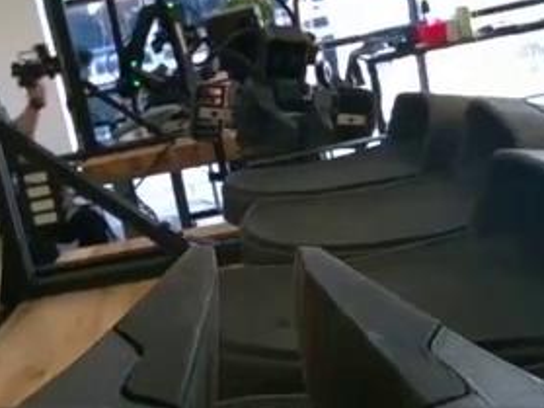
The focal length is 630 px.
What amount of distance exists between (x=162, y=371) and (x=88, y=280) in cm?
79.3

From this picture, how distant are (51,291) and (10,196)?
0.447 ft

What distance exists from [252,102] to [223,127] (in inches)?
1.59

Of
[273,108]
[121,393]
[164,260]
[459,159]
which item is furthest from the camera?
[164,260]

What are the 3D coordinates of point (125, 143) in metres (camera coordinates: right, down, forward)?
(-0.479, -0.198, 2.037)

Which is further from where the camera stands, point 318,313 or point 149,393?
point 318,313

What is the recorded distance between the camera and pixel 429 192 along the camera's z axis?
1.101ft

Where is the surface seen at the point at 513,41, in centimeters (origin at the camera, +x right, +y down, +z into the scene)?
(175.9, -119.4, 479.1)

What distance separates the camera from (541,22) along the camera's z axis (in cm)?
474.1

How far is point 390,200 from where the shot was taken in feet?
1.110

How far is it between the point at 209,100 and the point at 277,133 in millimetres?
75

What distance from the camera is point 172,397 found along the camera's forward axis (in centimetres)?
6.0

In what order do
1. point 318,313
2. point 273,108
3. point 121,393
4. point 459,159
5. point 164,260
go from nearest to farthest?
point 121,393 → point 318,313 → point 459,159 → point 273,108 → point 164,260

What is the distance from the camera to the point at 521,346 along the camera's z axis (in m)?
0.188

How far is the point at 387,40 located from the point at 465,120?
15.259 feet

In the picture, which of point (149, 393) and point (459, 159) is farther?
point (459, 159)

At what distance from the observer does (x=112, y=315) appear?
0.720 metres

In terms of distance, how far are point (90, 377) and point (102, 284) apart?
2.573ft

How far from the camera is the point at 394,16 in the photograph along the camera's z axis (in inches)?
187.33

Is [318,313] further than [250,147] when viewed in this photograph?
No

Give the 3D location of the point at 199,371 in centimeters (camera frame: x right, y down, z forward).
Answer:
(-0.8, 1.8, 7.0)

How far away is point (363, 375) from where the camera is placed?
81mm

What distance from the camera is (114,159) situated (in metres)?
1.884
